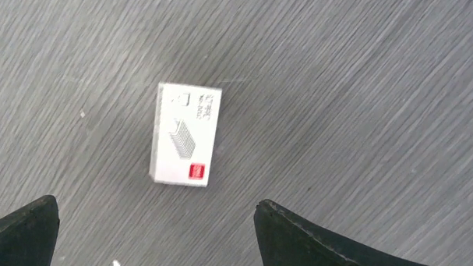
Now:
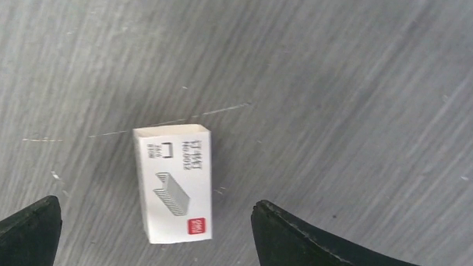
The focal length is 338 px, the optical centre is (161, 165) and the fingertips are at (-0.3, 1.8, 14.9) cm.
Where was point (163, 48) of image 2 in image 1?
[195, 21]
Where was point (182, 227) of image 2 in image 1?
[184, 170]
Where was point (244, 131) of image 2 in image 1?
[247, 101]
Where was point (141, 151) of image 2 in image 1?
[163, 97]
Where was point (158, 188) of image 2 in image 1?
[171, 132]
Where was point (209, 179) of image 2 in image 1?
[214, 131]
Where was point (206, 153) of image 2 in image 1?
[215, 108]
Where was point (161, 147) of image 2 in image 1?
[181, 96]
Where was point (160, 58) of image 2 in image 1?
[192, 29]
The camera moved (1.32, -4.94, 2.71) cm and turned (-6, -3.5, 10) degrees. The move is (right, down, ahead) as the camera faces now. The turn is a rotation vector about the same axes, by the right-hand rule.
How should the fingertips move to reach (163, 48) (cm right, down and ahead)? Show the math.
Match in image 1: (195, 21)
Lens distortion: small
Without the rotation = (195, 21) rotated by (6, 3.5, -10) degrees = (188, -30)
Shift in y = -30 − 48 = -78 px
Pixels from centre = -30 − 165 = -195 px
Depth = (focal length × move down − pixels from centre × move ahead) ÷ shift = (338 × (-4.94) − (-195) × 2.71) ÷ (-78) = (-1669.72 − (-528.45)) ÷ (-78) = -1141.27 ÷ (-78) = 14.6 cm
Right of the camera = (x − centre x) × depth ÷ focal length = (163 − 161) × 14.6 ÷ 338 = 0.1 cm
Down from the camera = (y − centre y) × depth ÷ focal length = (48 − 165) × 14.6 ÷ 338 = -5.1 cm
Offset = (right, down, depth) − fingertips = (0.1, -5.1, 14.6) − (-0.3, 1.8, 14.9) = (0.4, -6.9, -0.3) cm
Would closing now pinch that exact spot? no
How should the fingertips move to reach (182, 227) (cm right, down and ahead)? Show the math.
Match in image 1: (184, 170)
Lens distortion: small
Without the rotation = (184, 170) rotated by (6, 3.5, -10) degrees = (202, 129)
Shift in y = 129 − 227 = -98 px
Pixels from centre = 129 − 165 = -36 px
Depth = (focal length × move down − pixels from centre × move ahead) ÷ shift = (338 × (-4.94) − (-36) × 2.71) ÷ (-98) = (-1669.72 − (-97.56)) ÷ (-98) = -1572.16 ÷ (-98) = 16.0 cm
Right of the camera = (x − centre x) × depth ÷ focal length = (182 − 161) × 16.0 ÷ 338 = 1.0 cm
Down from the camera = (y − centre y) × depth ÷ focal length = (227 − 165) × 16.0 ÷ 338 = 2.9 cm
Offset = (right, down, depth) − fingertips = (1.0, 2.9, 16.0) − (-0.3, 1.8, 14.9) = (1.3, 1.1, 1.1) cm
Would closing now pinch that exact spot? maybe
